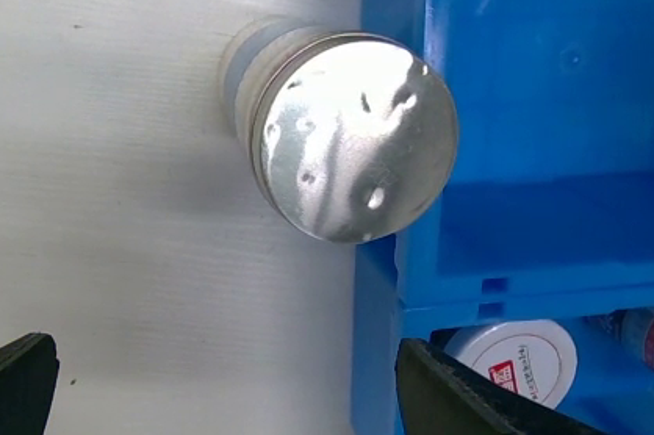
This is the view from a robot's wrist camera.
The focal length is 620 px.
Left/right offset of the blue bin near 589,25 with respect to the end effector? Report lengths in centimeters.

17.7cm right

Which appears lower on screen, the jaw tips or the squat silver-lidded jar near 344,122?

the jaw tips

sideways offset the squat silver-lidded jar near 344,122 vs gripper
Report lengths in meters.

0.032m right

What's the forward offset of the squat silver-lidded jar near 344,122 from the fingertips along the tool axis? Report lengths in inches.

2.3in

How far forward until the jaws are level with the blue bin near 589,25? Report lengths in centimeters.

21.3cm

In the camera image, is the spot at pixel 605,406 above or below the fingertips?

below

